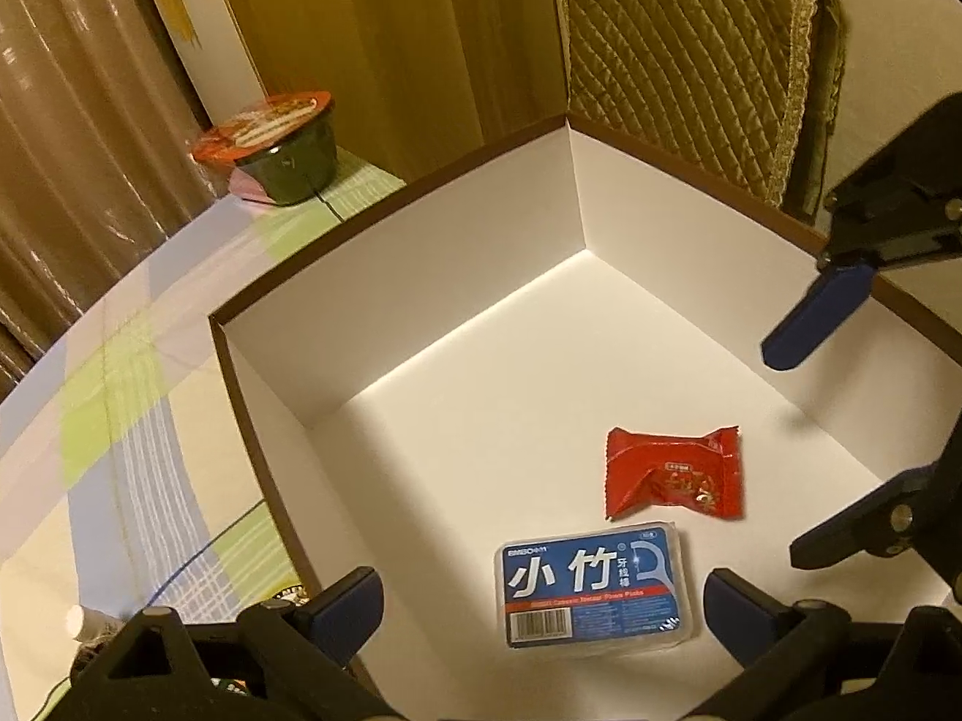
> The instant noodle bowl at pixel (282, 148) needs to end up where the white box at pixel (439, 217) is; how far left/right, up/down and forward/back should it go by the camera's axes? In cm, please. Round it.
right 19 centimetres, down 15 centimetres, back 13 centimetres
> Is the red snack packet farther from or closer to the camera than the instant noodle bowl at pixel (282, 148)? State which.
closer
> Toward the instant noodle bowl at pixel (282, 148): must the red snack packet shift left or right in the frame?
left
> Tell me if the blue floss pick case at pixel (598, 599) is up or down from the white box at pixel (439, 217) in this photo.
down
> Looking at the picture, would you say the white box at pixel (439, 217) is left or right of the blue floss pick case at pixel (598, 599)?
left
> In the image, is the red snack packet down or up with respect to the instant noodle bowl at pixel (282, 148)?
down
